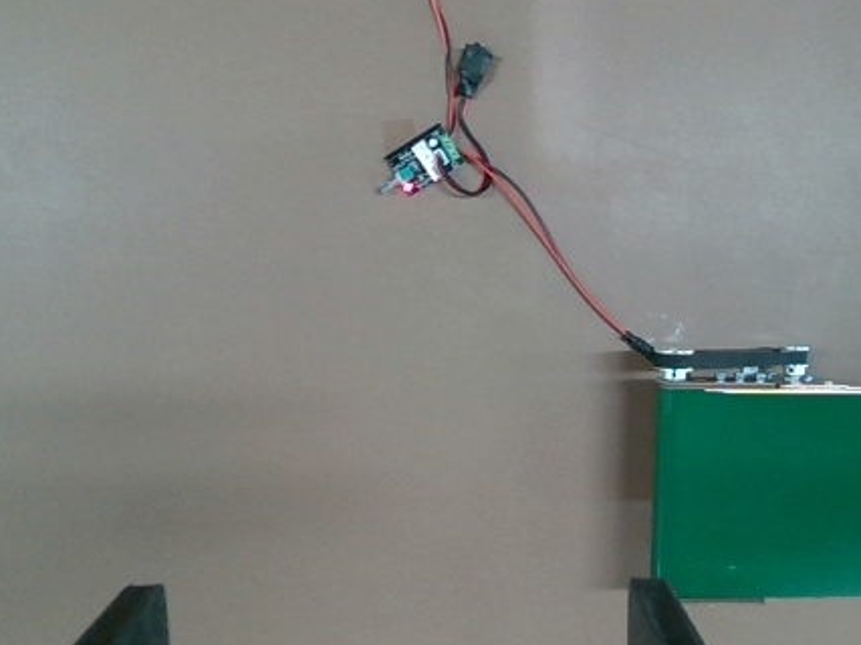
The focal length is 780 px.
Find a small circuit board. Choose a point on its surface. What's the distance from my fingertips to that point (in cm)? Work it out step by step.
Where the fingertips would meet: pixel (403, 600), depth ≈ 16.4 cm
Small circuit board: pixel (430, 154), depth ≈ 58.3 cm
Ahead = object depth − fingertip depth = 58.3 − 16.4 = 41.9 cm
Right of the fingertips ≈ -0.6 cm
Down from the fingertips ≈ -17.5 cm
Distance = √(ahead² + right² + down²) = √(41.9² + (-0.6)² + (-17.5)²) = 45.4 cm
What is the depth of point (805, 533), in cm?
54.9
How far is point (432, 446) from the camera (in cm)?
60.7
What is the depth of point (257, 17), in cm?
58.2
